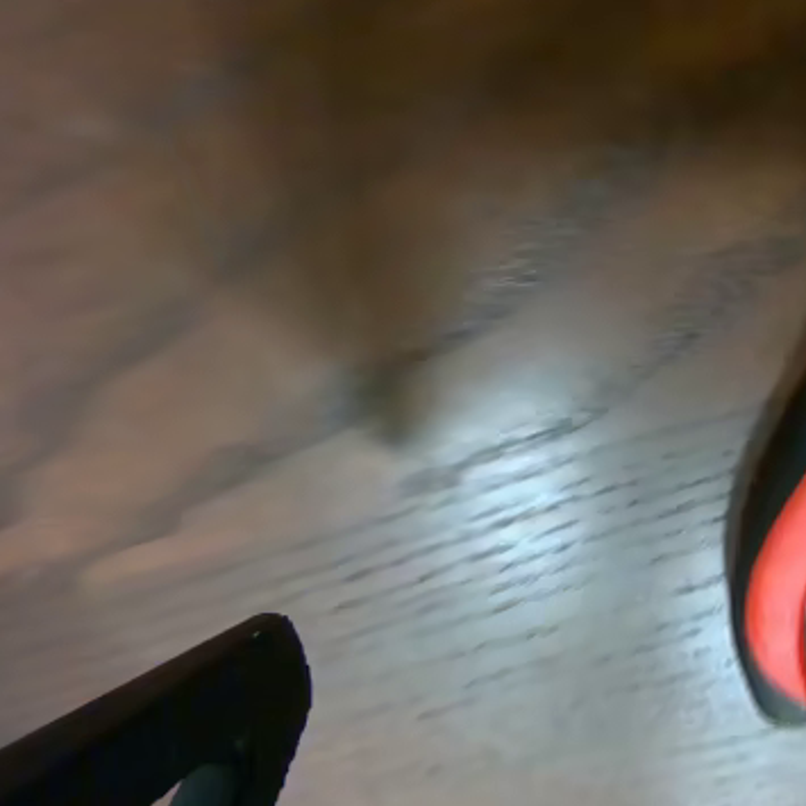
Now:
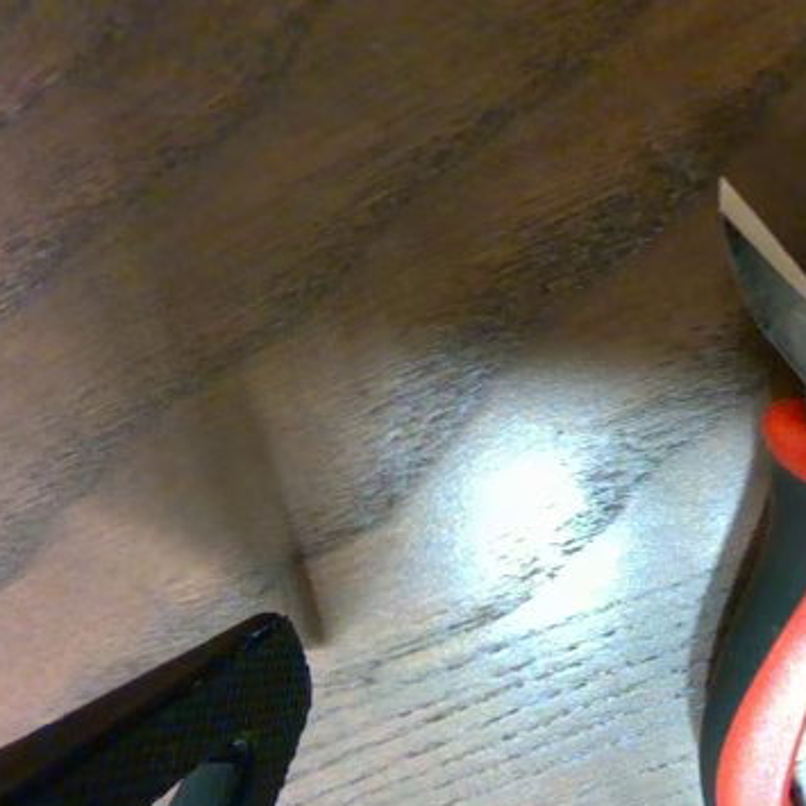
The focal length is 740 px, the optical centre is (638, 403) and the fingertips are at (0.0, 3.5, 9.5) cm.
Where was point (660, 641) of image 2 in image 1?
[708, 467]
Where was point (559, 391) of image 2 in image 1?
[665, 222]
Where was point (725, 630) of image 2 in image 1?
[766, 461]
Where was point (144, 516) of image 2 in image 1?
[280, 309]
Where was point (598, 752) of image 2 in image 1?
[638, 570]
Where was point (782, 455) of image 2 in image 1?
out of view
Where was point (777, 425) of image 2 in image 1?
out of view
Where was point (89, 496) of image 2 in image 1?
[236, 284]
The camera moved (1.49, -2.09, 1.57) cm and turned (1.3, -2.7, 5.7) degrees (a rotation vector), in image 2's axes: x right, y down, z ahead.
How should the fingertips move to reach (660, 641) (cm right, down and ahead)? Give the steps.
Match in image 1: (708, 467)
Lens distortion: small
With the camera's turn undone = (708, 467) rotated by (-1.3, 2.7, -5.7) degrees = (750, 475)
Shift in y = 475 - 641 = -166 px
Pixels from centre = 475 - 403 = 72 px
Depth = (focal length · move down - pixels from centre · move ahead) / shift = (740 · (-2.09) - 72 · 1.57) / (-166) = (-1546.6 - 113.04) / (-166) = -1659.64 / (-166) = 10.0 cm
Right of the camera = (x - centre x) · depth / focal length = (660 - 638) · 10.0 / 740 = 0.3 cm
Down from the camera = (y - centre y) · depth / focal length = (641 - 403) · 10.0 / 740 = 3.2 cm
From the fingertips = (right, down, depth) - fingertips = (0.3, 3.2, 10.0) - (0.0, 3.5, 9.5) = (0.3, -0.3, 0.5) cm
Would closing now pinch that exact spot? maybe
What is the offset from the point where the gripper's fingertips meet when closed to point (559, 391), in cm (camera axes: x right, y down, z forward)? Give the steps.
Match in image 1: (665, 222)
Lens distortion: small
With the camera's turn undone = (665, 222) rotated by (-1.3, 2.7, -5.7) degrees = (682, 236)
Shift in y = 236 - 391 = -155 px
Pixels from centre = 236 - 403 = -167 px
Depth = (focal length · move down - pixels from centre · move ahead) / shift = (740 · (-2.09) - (-167) · 1.57) / (-155) = (-1546.6 - (-262.19)) / (-155) = -1284.41 / (-155) = 8.3 cm
Right of the camera = (x - centre x) · depth / focal length = (559 - 638) · 8.3 / 740 = -0.9 cm
Down from the camera = (y - centre y) · depth / focal length = (391 - 403) · 8.3 / 740 = -0.1 cm
From the fingertips = (right, down, depth) - fingertips = (-0.9, -0.1, 8.3) - (0.0, 3.5, 9.5) = (-0.9, -3.6, -1.2) cm
Would closing now pinch that exact spot? no
